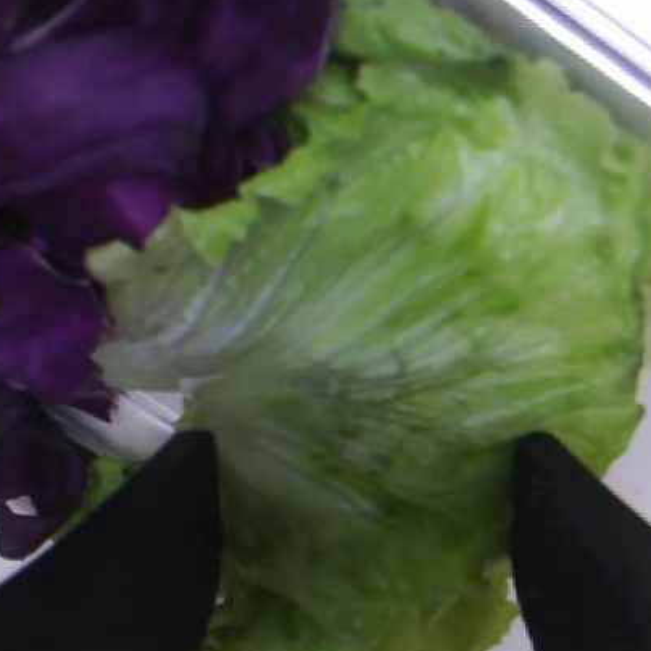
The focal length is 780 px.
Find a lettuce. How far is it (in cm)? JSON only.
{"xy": [447, 316], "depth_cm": 11.4}
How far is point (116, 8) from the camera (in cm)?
10.0
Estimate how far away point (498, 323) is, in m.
0.113
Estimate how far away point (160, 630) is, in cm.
9.0
